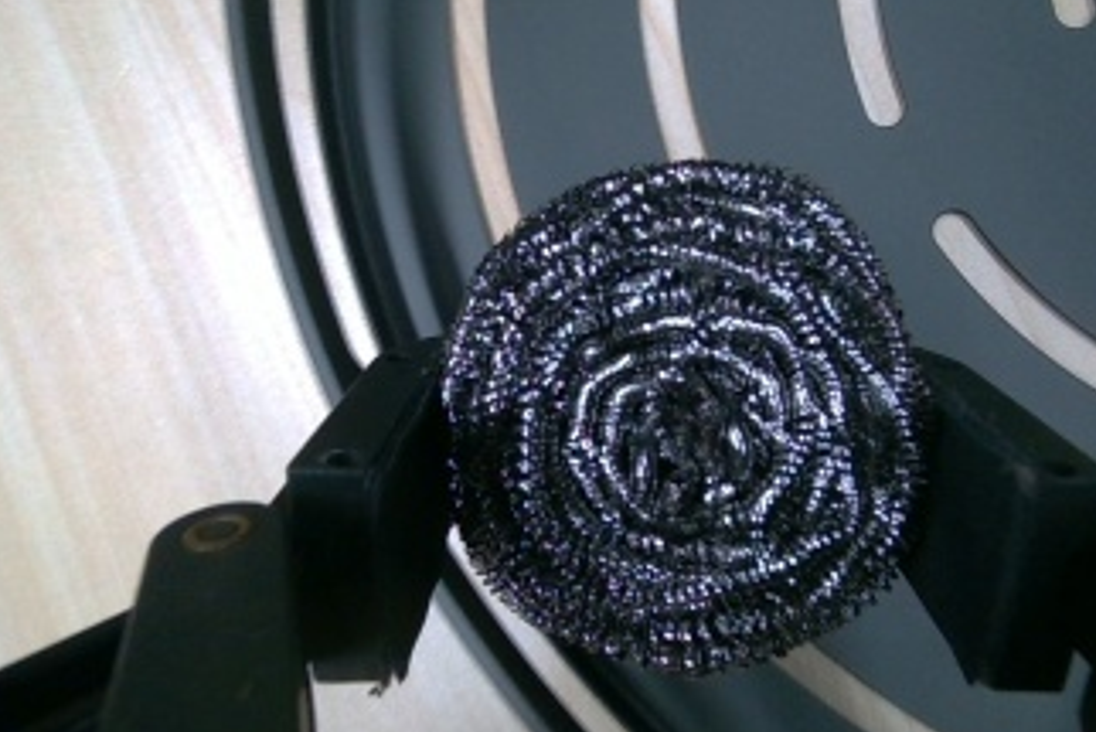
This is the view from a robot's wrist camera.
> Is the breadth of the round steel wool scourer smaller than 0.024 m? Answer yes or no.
No.
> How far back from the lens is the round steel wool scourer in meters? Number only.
0.065
